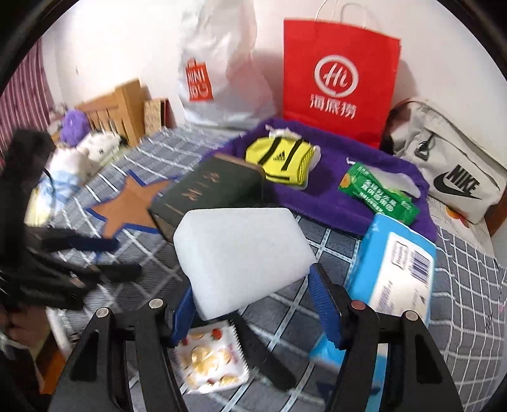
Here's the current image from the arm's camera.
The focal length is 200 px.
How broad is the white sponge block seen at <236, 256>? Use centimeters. Around 5.4 centimeters.
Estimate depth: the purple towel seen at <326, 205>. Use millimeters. Around 219 millimeters.
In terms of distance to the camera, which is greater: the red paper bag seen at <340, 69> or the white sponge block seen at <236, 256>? The red paper bag.
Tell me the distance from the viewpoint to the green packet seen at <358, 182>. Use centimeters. Around 26.1 centimeters.
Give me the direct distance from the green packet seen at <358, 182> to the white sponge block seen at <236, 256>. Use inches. Around 9.4 inches.
